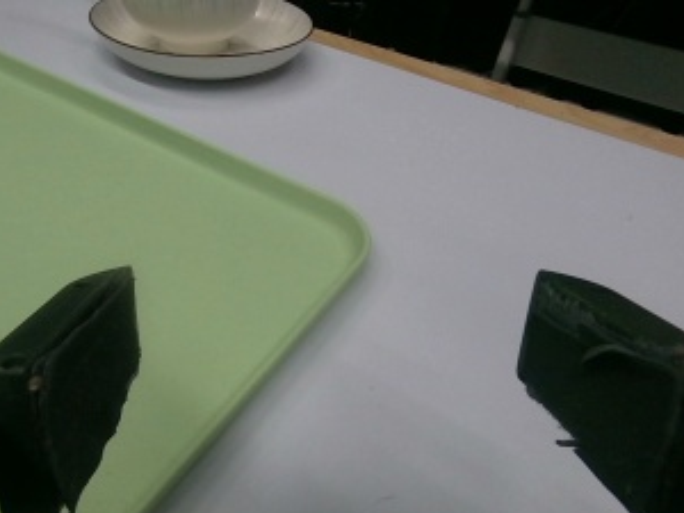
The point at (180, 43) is 2.2 cm above the table.
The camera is 16.5 cm above the table.
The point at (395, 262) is 0.0 cm above the table.
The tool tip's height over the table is 8.3 cm.
